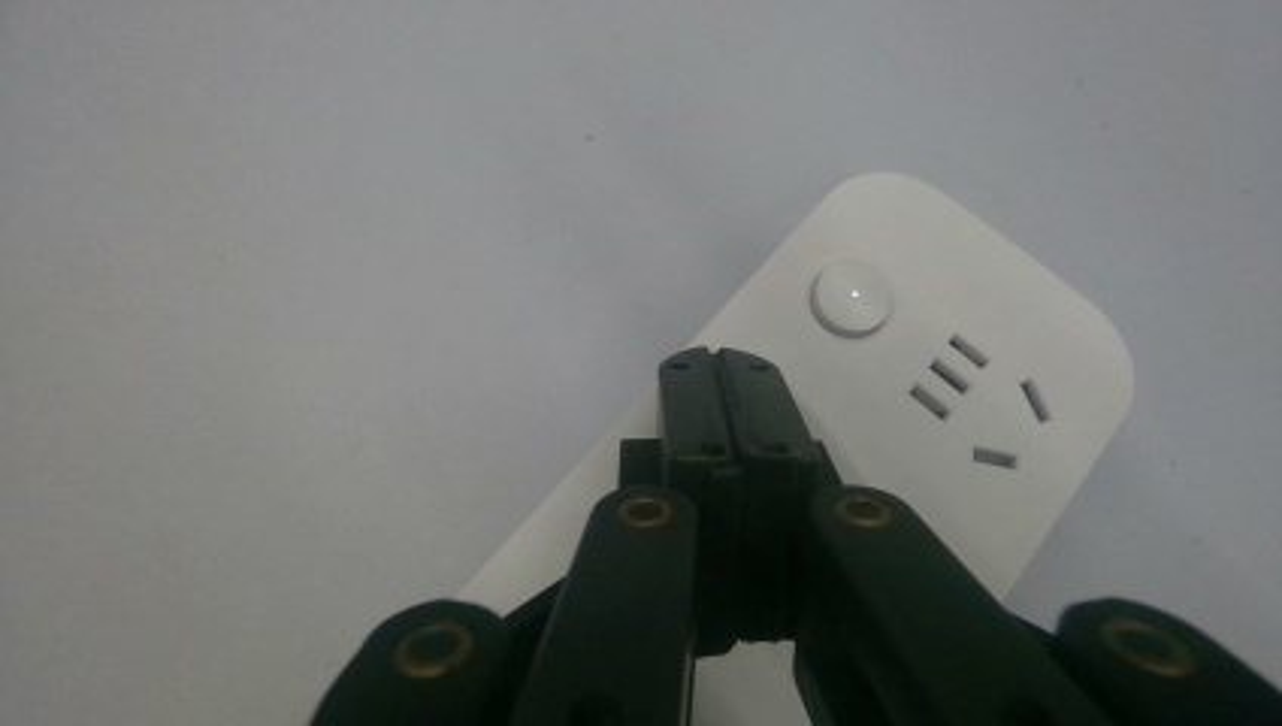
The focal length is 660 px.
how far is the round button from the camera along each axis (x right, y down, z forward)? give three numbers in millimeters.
(38, -11, 119)
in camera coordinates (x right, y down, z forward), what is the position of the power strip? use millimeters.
(56, 0, 118)
